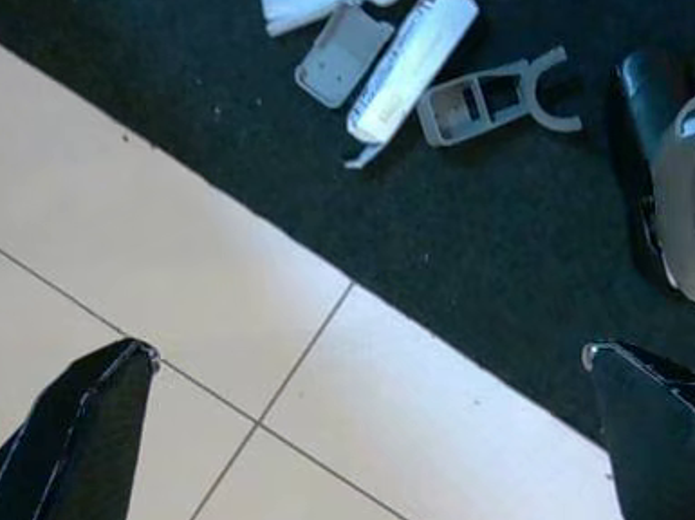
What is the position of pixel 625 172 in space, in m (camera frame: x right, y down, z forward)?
(0.226, -0.072, 0.602)

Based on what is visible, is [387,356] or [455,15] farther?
[387,356]

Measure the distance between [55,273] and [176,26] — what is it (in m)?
0.274

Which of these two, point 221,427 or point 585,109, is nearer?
point 585,109

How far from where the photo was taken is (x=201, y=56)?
2.082ft

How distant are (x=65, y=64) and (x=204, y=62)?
0.136 meters

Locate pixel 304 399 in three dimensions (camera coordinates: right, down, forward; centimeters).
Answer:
(-4.2, 13.5, 70.9)

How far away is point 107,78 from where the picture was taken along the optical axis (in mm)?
657

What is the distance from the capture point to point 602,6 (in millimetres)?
574

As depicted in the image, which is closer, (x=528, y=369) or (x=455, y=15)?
(x=455, y=15)

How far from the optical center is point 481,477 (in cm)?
70.1

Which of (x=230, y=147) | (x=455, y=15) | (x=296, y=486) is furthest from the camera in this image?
(x=296, y=486)

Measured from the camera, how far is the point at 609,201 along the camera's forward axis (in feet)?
2.012

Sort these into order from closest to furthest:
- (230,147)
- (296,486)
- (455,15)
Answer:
(455,15), (230,147), (296,486)

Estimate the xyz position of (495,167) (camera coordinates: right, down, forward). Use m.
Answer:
(0.124, -0.078, 0.619)

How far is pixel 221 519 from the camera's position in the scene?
75.9 centimetres

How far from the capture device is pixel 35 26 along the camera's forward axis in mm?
658

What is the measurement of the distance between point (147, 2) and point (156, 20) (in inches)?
0.66

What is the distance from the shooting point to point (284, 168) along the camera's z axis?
649 mm

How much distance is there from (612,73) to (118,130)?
0.430 meters

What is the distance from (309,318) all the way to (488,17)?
1.001 feet

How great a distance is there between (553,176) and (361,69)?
0.181 metres

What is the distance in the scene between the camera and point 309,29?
23.98 inches
